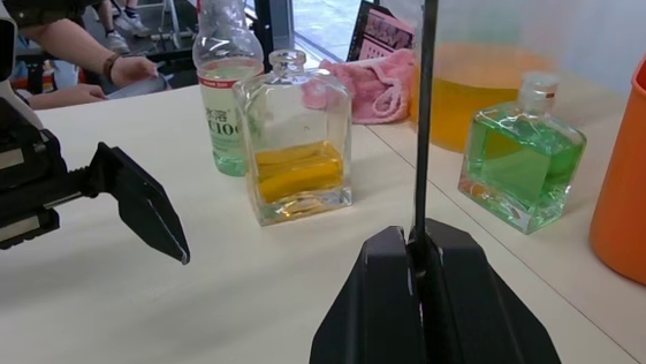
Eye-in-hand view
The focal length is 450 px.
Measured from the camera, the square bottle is 383 millimetres away.
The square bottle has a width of 89 millimetres.
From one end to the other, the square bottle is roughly 144 millimetres.
